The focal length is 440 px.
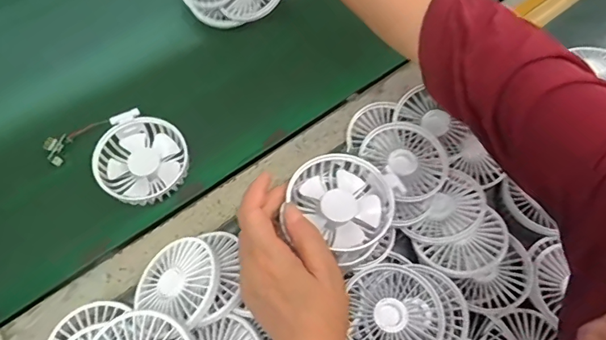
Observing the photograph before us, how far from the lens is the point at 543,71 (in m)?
0.315

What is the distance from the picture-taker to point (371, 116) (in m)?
0.483

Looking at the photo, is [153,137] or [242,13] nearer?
[153,137]

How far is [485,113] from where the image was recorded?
349 mm

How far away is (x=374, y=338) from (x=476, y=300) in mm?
110

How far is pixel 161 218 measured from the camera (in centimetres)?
43.8

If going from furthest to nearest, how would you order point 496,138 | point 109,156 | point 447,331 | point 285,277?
1. point 109,156
2. point 447,331
3. point 496,138
4. point 285,277

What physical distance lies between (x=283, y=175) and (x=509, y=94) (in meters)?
0.229

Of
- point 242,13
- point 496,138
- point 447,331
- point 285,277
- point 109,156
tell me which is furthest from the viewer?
point 242,13

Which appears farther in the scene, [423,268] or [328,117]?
[328,117]

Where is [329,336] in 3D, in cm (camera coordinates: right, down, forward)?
(1.9, 11.9, 31.0)

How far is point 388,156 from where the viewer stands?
44.1 centimetres

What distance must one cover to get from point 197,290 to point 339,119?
234 mm

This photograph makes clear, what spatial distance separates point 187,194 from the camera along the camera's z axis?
0.457 meters

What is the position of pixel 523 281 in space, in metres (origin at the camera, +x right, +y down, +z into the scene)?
(0.209, 0.106, 0.408)

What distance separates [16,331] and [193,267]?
0.173 meters

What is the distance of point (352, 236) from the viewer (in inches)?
14.44

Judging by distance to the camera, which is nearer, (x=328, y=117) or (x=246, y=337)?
(x=246, y=337)

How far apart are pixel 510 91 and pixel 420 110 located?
149 millimetres

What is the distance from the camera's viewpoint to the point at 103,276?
41.5 cm

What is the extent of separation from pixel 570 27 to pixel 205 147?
57.5 centimetres

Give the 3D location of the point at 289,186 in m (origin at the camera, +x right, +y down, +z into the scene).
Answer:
(-0.012, 0.014, 0.375)

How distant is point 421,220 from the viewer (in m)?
0.433
